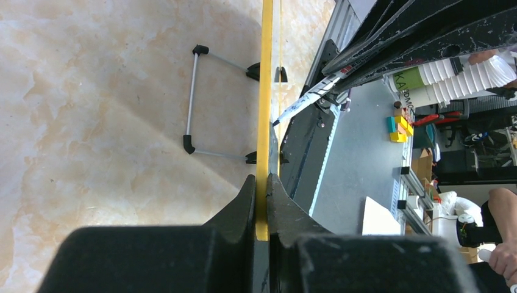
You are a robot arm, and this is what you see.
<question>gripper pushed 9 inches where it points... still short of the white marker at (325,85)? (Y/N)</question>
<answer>N.</answer>
